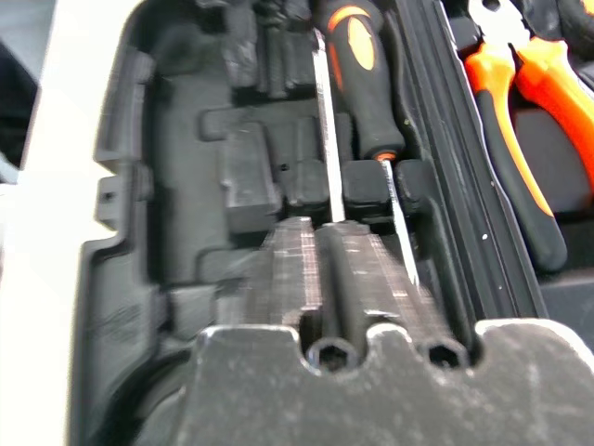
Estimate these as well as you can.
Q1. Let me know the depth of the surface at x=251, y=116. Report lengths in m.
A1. about 0.18 m

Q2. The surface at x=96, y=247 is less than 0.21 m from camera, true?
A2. yes

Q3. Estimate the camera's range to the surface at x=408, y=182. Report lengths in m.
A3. about 0.15 m

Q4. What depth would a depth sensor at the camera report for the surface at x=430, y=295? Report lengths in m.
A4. about 0.14 m

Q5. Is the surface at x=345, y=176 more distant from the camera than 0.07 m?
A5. yes

